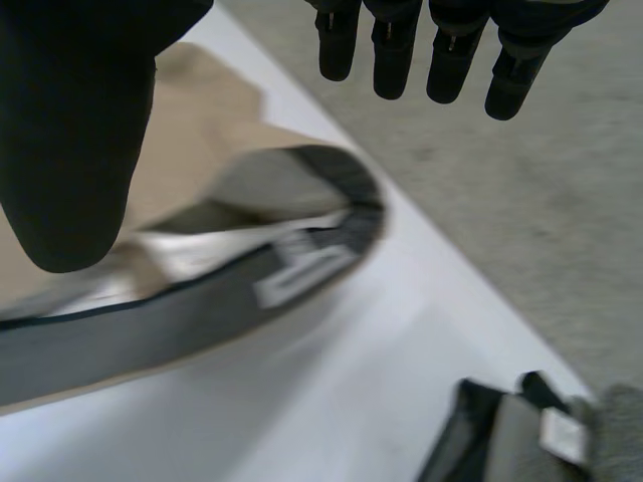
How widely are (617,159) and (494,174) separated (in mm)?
144

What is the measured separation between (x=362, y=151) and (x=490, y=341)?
35.8cm

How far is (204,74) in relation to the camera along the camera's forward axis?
1.414ft

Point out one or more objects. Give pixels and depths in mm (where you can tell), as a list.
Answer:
- gaping waistband [240,282]
- dark grey garment [521,431]: 287 mm

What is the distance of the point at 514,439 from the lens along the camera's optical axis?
0.921 feet

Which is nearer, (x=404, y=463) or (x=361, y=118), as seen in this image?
(x=404, y=463)

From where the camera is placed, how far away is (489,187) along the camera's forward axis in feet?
1.900

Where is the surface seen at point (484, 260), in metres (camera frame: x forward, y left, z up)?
(0.613, -0.259, -0.036)

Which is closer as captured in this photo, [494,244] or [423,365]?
[423,365]

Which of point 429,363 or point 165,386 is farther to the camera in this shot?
point 429,363

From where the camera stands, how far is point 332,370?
1.040ft

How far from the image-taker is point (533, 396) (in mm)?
324

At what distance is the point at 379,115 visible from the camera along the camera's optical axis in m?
0.637

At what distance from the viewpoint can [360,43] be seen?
2.031ft

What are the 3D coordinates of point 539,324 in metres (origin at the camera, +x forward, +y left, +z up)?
(0.598, -0.336, -0.133)

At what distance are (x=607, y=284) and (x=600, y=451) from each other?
351mm

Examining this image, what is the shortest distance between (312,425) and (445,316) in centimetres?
24.7

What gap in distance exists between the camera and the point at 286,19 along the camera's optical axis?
674 mm
